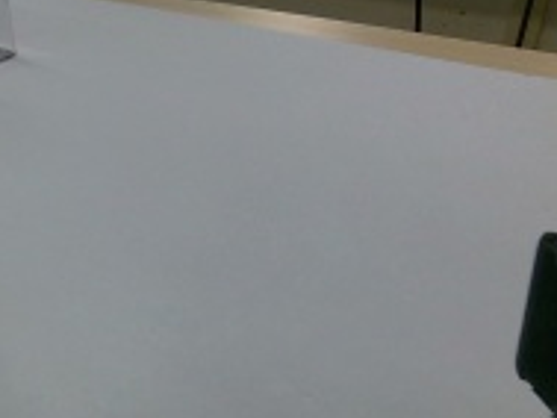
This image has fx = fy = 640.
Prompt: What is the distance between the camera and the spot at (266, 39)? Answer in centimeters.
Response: 48.6 centimetres.

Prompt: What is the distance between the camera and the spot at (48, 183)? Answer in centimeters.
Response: 30.9 centimetres.

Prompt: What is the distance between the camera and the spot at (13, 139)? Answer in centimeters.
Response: 34.6 centimetres.

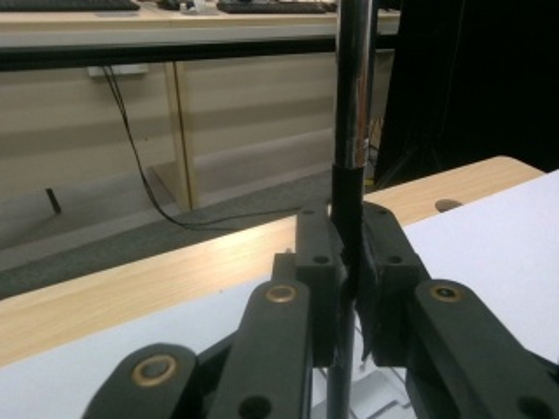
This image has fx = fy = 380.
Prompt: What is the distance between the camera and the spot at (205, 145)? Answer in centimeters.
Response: 149.1 centimetres.

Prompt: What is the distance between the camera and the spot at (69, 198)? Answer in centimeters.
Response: 166.3 centimetres.

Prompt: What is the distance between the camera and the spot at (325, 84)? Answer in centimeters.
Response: 163.2 centimetres.

